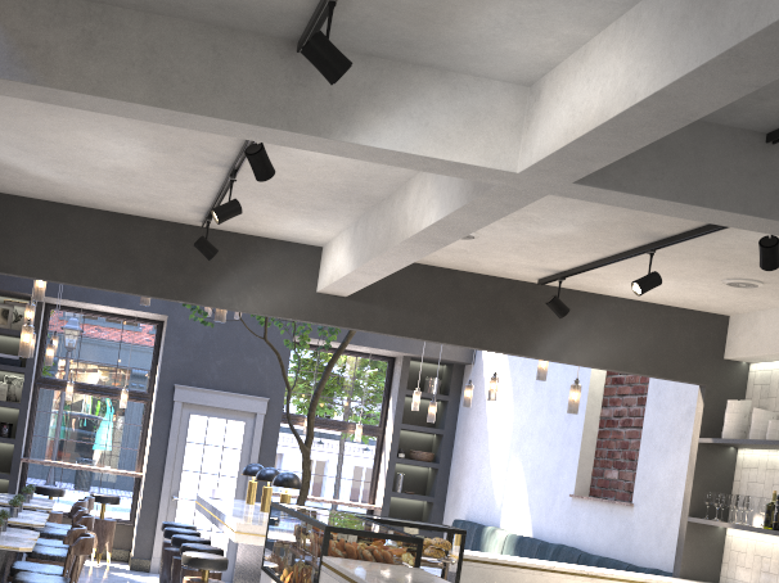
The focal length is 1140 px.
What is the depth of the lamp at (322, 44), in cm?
329.8
